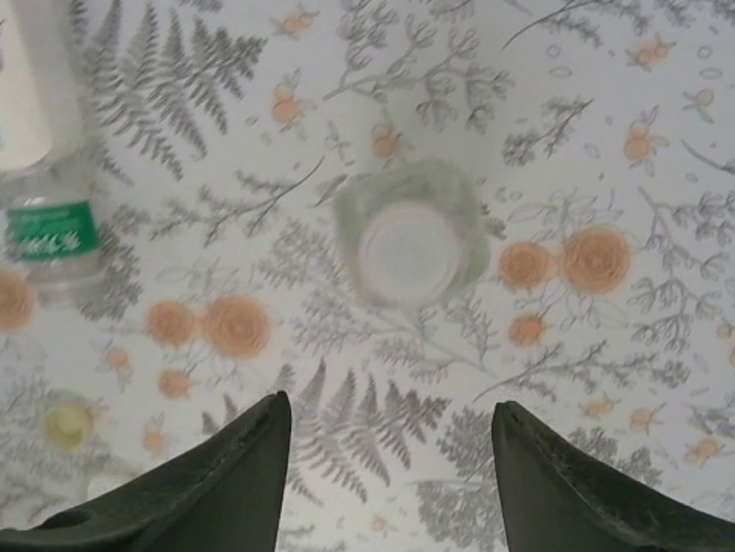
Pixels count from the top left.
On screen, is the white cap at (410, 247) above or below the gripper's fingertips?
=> Above.
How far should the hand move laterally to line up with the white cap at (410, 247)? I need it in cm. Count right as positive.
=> +0.6
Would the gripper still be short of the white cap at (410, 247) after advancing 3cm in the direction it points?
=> Yes.
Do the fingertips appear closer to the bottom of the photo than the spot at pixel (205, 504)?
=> No.
